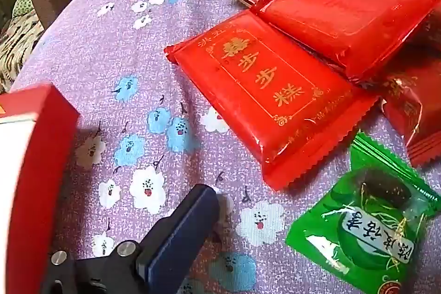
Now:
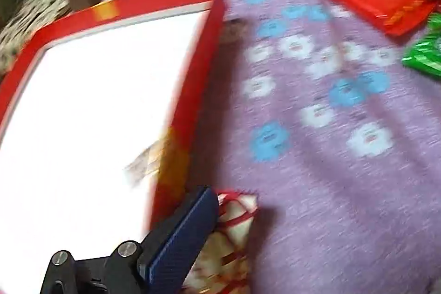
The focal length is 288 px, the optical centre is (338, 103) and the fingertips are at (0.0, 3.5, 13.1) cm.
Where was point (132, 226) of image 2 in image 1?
out of view
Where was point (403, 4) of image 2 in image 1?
[308, 114]
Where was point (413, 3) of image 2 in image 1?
[328, 106]
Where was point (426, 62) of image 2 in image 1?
[325, 252]
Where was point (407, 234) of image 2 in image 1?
out of view
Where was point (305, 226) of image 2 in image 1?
out of view
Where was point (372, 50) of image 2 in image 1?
[245, 207]
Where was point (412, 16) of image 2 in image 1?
[322, 134]
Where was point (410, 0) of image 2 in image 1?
[324, 101]
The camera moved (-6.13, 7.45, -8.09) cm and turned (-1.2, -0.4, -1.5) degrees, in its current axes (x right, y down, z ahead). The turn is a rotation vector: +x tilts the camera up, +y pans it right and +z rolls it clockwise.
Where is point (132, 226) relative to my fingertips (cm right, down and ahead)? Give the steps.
In image 1: out of view, so can't triangulate
Depth: about 11.4 cm
Right of the camera: about -11.0 cm
Down from the camera: about 6.6 cm
From the fingertips = (right, down, depth) - fingertips = (-11.0, 6.6, 11.4) - (0.0, 3.5, 13.1) = (-11.0, 3.1, -1.7) cm
Would closing now pinch that exact spot? no
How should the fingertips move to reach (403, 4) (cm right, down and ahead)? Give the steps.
In image 1: (308, 114)
Lens distortion: small
With the camera's turn undone = (308, 114) rotated by (1.2, 0.4, 1.5) degrees = (310, 107)
Disparity in y = 107 - 4 = 103 px
Pixels from centre = 107 - 103 = 4 px
Depth = (focal length * move down - pixels from centre * move ahead) / disparity = (288 * 7.45 - 4 * (-8.09)) / 103 = (2145.6 - (-32.36)) / 103 = 2177.96 / 103 = 21.1 cm
Right of the camera: about 5.1 cm
Down from the camera: about -7.7 cm
From the fingertips = (right, down, depth) - fingertips = (5.1, -7.7, 21.1) - (0.0, 3.5, 13.1) = (5.1, -11.2, 8.0) cm
Would closing now pinch that exact spot? no
